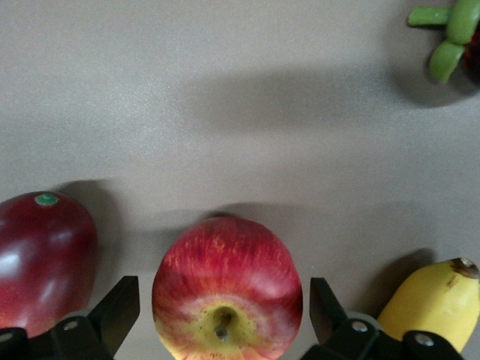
[request] If motion from the apple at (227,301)'s position to the curved yellow banana's position continued one more equal step, would it end up to the right or left of the curved yellow banana?
(1) right (2) left
[reply] 1
[request] For a person standing opposite the camera and facing it, which side of the apple is the curved yellow banana on from their point of view, right or left?
(1) left (2) right
[reply] 1
